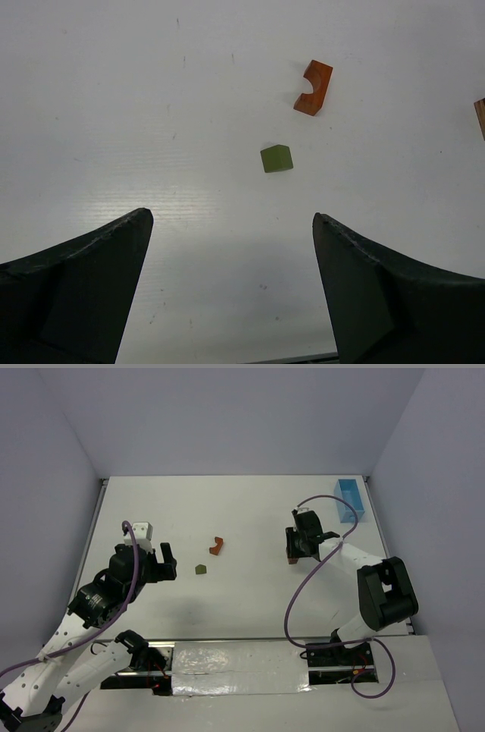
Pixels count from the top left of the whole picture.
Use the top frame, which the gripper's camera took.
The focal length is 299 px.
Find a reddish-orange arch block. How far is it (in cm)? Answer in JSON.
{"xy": [317, 88], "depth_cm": 38.5}
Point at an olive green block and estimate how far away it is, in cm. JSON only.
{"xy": [276, 158], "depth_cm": 36.6}
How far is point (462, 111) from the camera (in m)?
0.432
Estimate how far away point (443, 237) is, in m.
0.396
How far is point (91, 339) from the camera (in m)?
0.095
